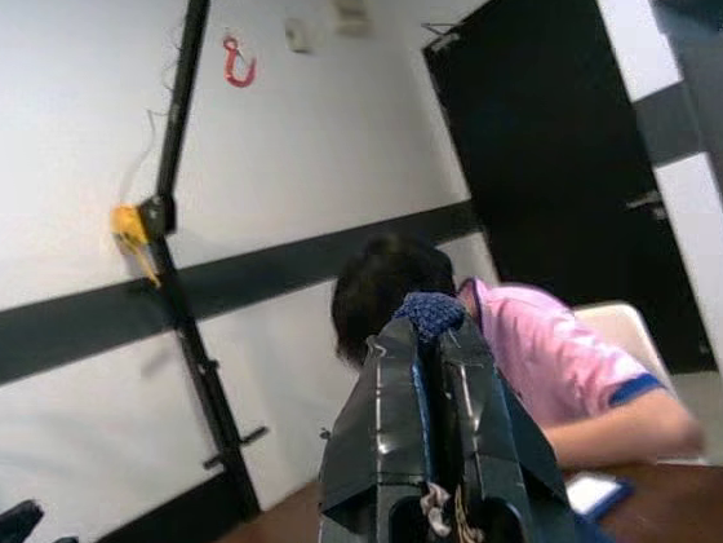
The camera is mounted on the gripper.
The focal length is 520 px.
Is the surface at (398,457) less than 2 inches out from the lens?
no
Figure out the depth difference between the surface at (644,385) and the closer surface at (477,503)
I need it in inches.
Around 20.6 inches, I think.
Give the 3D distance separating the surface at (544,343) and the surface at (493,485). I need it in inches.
Close to 27.0 inches.
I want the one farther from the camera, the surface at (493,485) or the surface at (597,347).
I'd go with the surface at (597,347).
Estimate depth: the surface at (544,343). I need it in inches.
Maybe 27.8 inches.
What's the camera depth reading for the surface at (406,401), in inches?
The camera is 3.1 inches from the surface at (406,401).
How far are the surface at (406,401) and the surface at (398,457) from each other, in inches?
0.4 inches or so.
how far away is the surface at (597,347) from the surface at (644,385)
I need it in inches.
That's roughly 3.0 inches.
